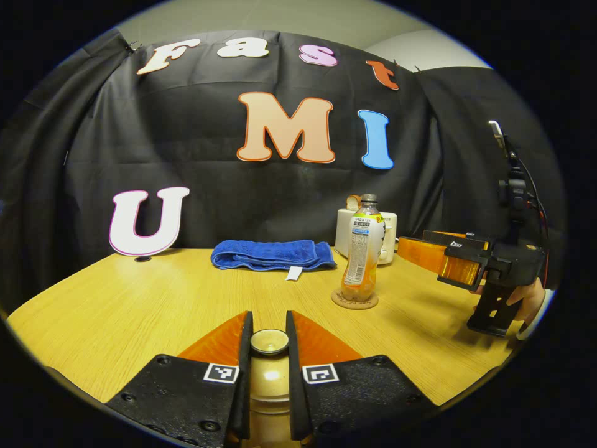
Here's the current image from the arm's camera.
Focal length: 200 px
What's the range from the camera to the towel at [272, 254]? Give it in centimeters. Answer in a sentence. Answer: The towel at [272, 254] is at a depth of 51.1cm.
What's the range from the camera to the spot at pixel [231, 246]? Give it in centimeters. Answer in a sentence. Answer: The spot at pixel [231, 246] is at a depth of 52.3cm.
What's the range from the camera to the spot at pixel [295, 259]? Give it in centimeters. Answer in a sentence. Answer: The spot at pixel [295, 259] is at a depth of 50.6cm.
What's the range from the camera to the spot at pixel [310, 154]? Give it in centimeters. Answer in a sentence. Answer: The spot at pixel [310, 154] is at a depth of 65.6cm.
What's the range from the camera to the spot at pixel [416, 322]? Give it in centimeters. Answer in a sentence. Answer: The spot at pixel [416, 322] is at a depth of 22.3cm.
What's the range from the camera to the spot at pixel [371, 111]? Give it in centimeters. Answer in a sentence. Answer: The spot at pixel [371, 111] is at a depth of 68.4cm.
